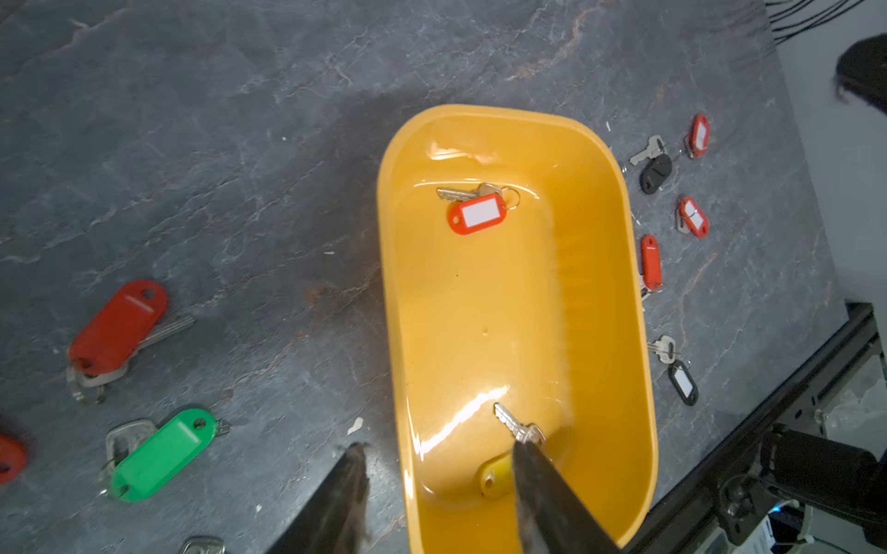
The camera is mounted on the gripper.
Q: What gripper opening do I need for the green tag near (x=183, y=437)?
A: 0.9 in
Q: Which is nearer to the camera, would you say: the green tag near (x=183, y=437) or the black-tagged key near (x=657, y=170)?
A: The green tag
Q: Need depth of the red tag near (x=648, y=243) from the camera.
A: 11.8 in
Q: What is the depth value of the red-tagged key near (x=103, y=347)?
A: 6.1 in
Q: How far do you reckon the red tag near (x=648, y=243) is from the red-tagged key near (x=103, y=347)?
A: 15.8 in
